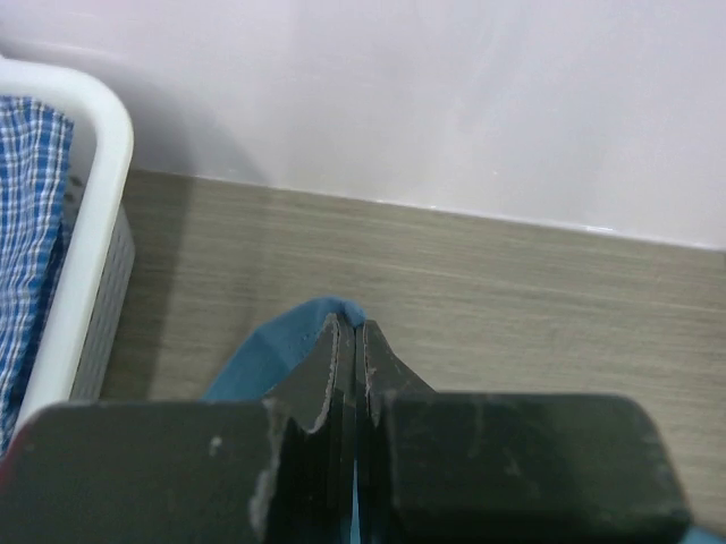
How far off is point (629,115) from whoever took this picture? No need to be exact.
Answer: 18 cm
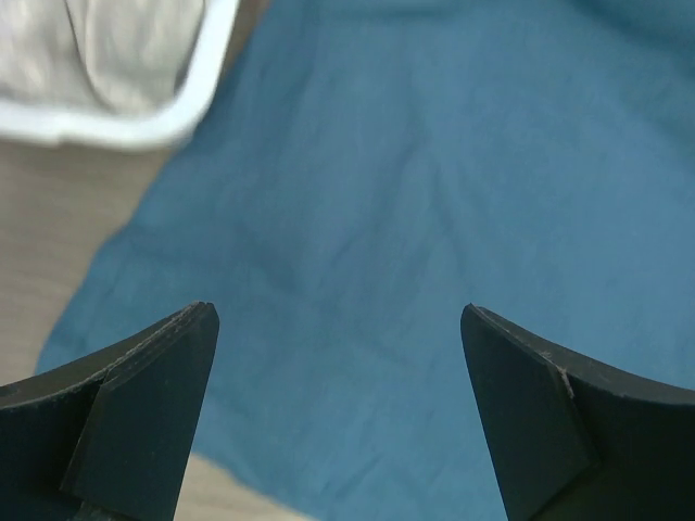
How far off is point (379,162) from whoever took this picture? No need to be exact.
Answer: 31 cm
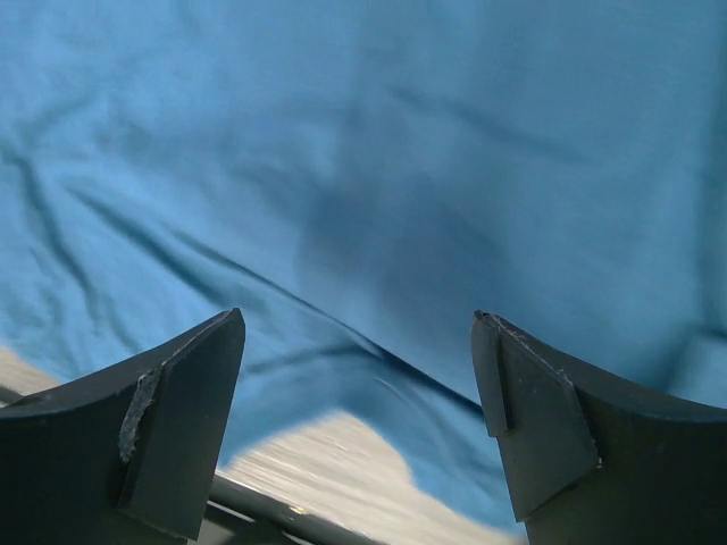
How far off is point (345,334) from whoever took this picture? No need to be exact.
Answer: 24 cm
